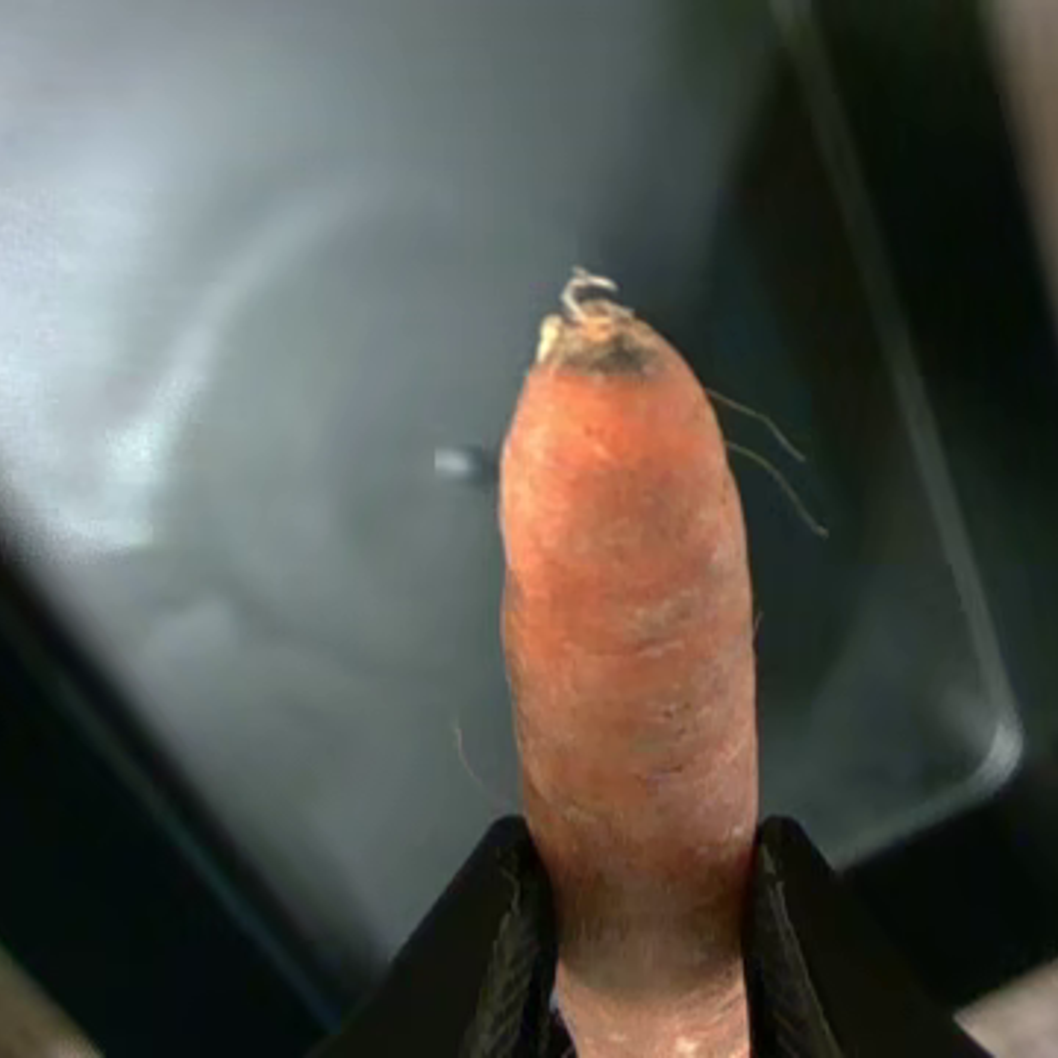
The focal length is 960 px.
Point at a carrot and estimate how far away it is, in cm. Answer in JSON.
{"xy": [618, 501], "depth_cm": 7.9}
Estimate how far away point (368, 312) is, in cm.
16.0
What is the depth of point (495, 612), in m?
0.183
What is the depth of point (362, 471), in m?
0.169
